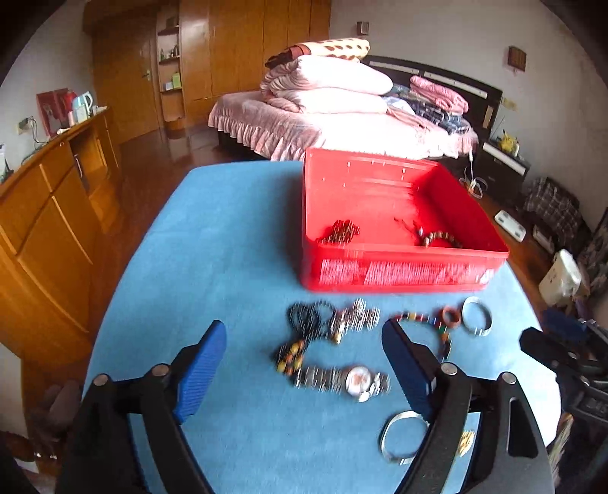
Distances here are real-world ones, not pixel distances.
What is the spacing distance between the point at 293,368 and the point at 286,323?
0.151 ft

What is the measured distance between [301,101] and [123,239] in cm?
122.3

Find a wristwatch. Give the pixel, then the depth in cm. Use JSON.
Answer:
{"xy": [348, 380], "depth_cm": 17.0}

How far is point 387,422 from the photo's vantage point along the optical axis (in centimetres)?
14.8

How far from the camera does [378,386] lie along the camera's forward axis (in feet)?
0.547

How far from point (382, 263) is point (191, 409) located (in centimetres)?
18.4

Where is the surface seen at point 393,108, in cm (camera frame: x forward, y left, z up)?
(120.4, -58.3, 97.3)

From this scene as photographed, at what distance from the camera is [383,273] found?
0.212 m

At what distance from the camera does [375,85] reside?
3.317ft

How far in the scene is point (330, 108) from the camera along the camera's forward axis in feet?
3.258

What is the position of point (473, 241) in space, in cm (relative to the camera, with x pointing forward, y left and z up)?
(27.0, -24.4, 2.6)

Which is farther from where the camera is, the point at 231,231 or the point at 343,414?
the point at 231,231

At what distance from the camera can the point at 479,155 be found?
1.500 meters

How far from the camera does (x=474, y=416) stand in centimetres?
13.7

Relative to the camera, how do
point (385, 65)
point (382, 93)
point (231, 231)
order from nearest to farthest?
point (231, 231) < point (382, 93) < point (385, 65)

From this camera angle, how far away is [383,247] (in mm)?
191

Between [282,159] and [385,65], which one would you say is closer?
[282,159]

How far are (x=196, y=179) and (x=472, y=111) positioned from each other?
2.574 m
